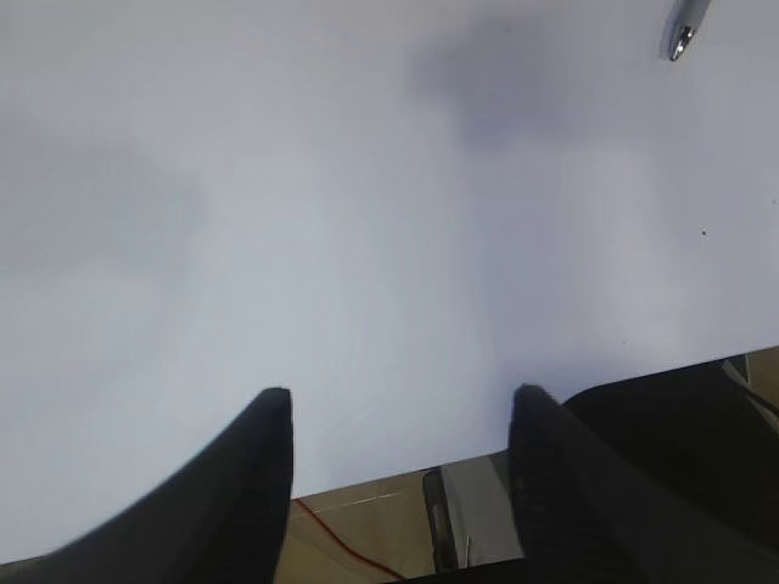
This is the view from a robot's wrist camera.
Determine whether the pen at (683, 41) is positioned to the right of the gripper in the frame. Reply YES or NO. YES.
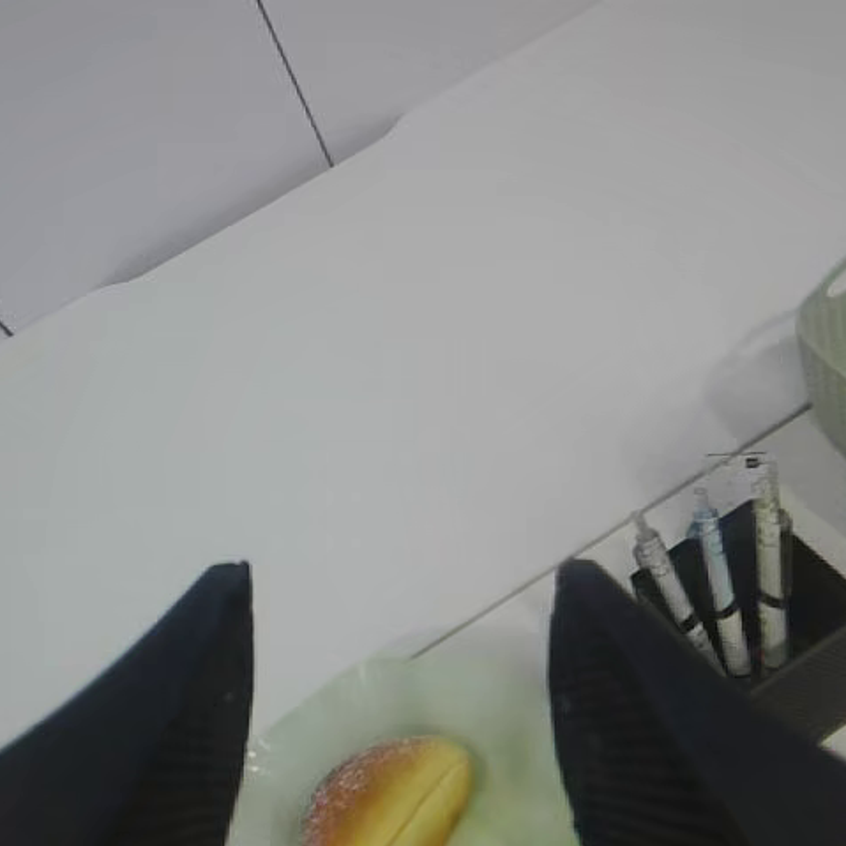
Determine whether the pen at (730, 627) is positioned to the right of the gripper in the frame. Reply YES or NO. YES.
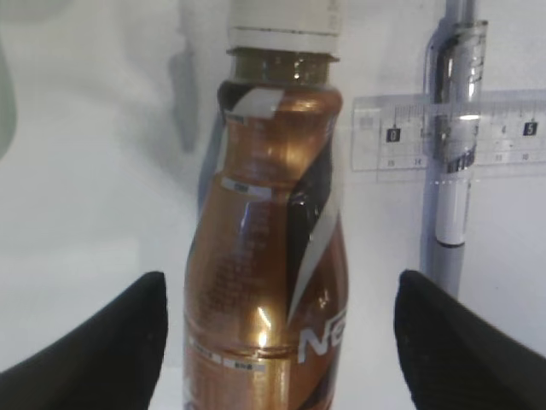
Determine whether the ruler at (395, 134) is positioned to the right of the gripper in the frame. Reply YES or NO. YES.
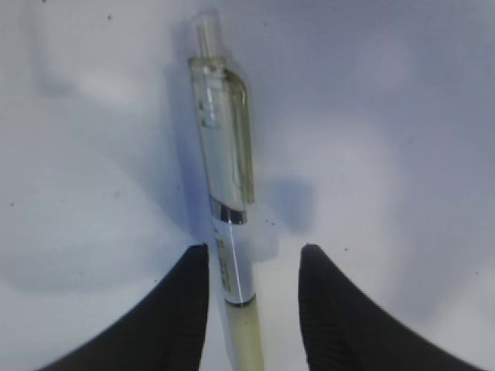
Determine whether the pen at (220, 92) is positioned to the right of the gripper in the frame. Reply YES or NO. NO.
